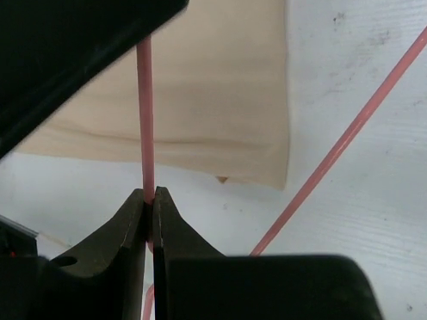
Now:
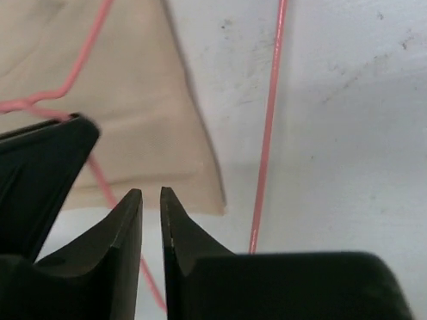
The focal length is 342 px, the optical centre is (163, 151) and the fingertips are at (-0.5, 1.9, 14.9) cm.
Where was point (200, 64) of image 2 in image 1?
[301, 48]
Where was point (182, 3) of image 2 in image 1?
out of view
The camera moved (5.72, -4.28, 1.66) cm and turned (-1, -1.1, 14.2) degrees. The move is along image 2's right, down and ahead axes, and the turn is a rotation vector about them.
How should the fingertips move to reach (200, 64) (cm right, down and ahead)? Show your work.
Match in image 1: (301, 48)
Lens distortion: small
Corrected for the turn = (301, 48) rotated by (1, 1.1, -14.2) degrees = (279, 9)
Disparity in x = 279 - 200 = 79 px
Pixels from centre = 279 - 163 = 116 px
Depth = (focal length · move right - pixels from centre · move ahead) / disparity = (342 · 5.72 - 116 · 1.66) / 79 = (1956.24 - 192.56) / 79 = 1763.68 / 79 = 22.3 cm
Right of the camera = (x - centre x) · depth / focal length = (200 - 163) · 22.3 / 342 = 2.4 cm
Down from the camera = (y - centre y) · depth / focal length = (64 - 151) · 22.3 / 342 = -5.7 cm
Offset = (right, down, depth) - fingertips = (2.4, -5.7, 22.3) - (-0.5, 1.9, 14.9) = (2.9, -7.6, 7.4) cm
Between the fingers? no
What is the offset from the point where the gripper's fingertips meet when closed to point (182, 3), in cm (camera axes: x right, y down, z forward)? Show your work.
Match in image 1: out of view, so can't triangulate
Depth by eye ≈ 21.5 cm
Right of the camera = (x - centre x) · depth / focal length = (182 - 163) · 21.5 / 342 = 1.2 cm
Down from the camera = (y - centre y) · depth / focal length = (3 - 151) · 21.5 / 342 = -9.3 cm
Offset = (right, down, depth) - fingertips = (1.2, -9.3, 21.5) - (-0.5, 1.9, 14.9) = (1.7, -11.2, 6.6) cm
Between the fingers? no
